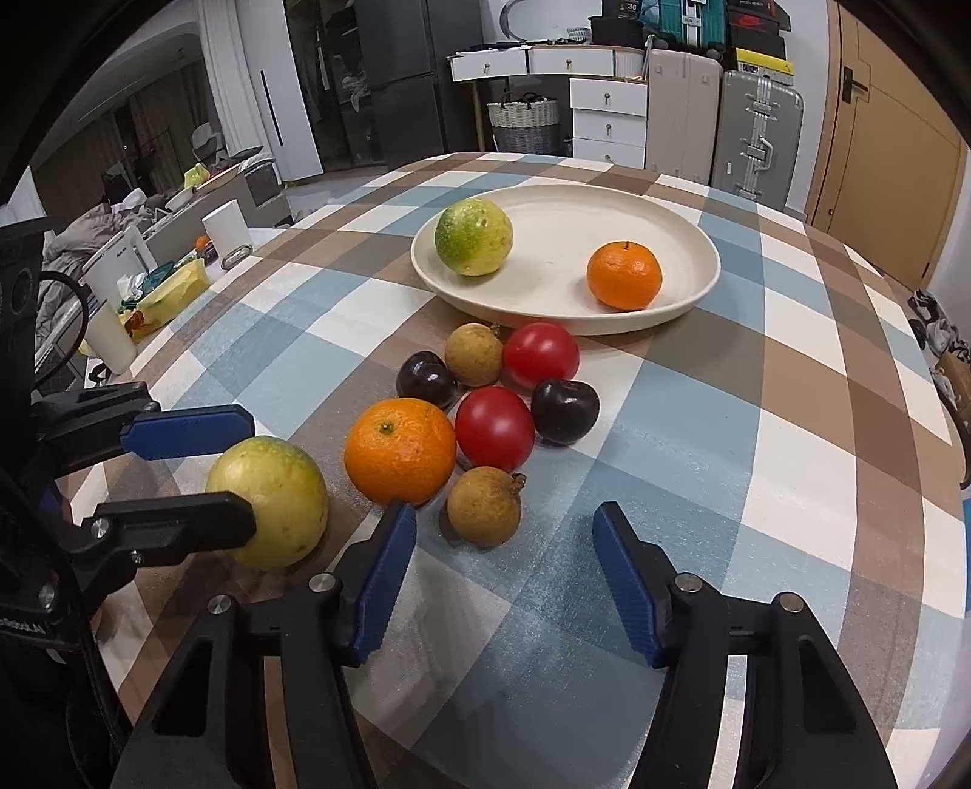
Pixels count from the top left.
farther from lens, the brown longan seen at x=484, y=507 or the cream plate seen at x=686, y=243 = cream plate
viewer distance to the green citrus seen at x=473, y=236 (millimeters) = 200
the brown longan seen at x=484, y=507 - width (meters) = 0.026
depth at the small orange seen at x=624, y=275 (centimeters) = 18.0
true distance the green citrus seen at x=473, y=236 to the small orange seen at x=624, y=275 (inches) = 3.5
